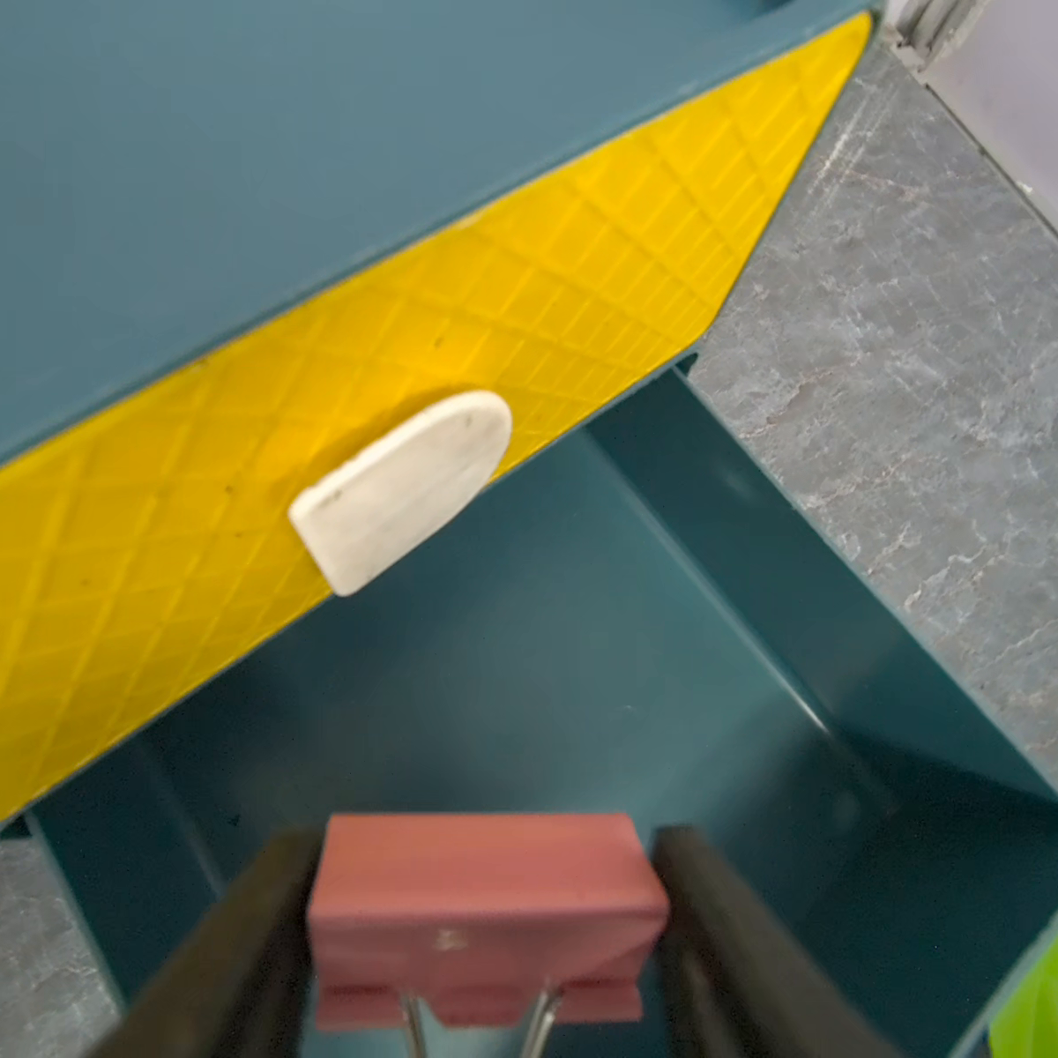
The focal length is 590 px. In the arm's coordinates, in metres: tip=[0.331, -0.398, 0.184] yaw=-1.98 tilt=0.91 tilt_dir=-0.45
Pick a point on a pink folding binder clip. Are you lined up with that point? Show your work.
Pink folding binder clip: at (481, 916)
Where the gripper would land, going straight down: (473, 857)
Offset right in the image ~ 0.000 m
Offset up in the image ~ -0.004 m
Image right, in the arm's axes = (cos(yaw), sin(yaw)) = (cos(-1.98), sin(-1.98)) = (-0.398, -0.917)
Image up, in the arm's axes = (-sin(yaw), cos(yaw)) = (0.917, -0.398)
Move = offset right * image right + offset up * image up = 0.000 * (-0.398, -0.917) + (-0.004) * (0.917, -0.398) = (-0.004, 0.002) m
Target = tip + move = (0.331, -0.398) + (-0.004, 0.002) = (0.327, -0.396) m
Length of the move = sqrt((-0.004)**2 + 0.002**2) = 0.004 m
Lined up (within 0.02 m)? 0.004 < 0.02, so yes
